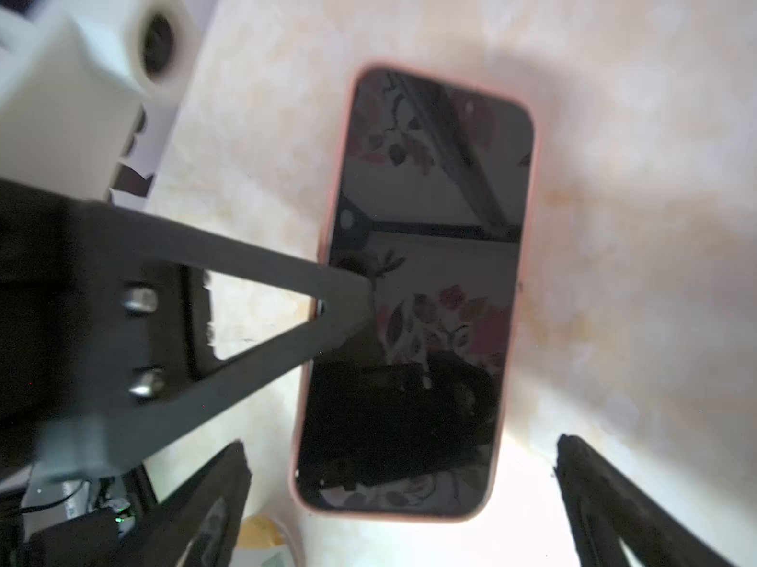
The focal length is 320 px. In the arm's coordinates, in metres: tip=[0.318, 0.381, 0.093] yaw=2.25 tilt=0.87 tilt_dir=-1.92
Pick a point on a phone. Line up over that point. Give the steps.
Phone: at (418, 298)
Where the gripper would land: (444, 442)
Gap right in the image ≈ -0.003 m
Gap up in the image ≈ 0.047 m
Image right, in the arm's axes = (cos(yaw), sin(yaw)) = (cos(2.25), sin(2.25)) = (-0.628, 0.778)
Image up, in the arm's axes = (-sin(yaw), cos(yaw)) = (-0.778, -0.628)
Move = gap right · image right + gap up · image up = -0.003 · (-0.628, 0.778) + 0.047 · (-0.778, -0.628) = (-0.035, -0.032) m
Goal = tip + move = (0.318, 0.381) + (-0.035, -0.032) = (0.283, 0.349) m
Distance to move = √((-0.035)² + (-0.032)²) = 0.047 m
Already lined up (within 0.02 m)? 0.047 ≥ 0.02, so no
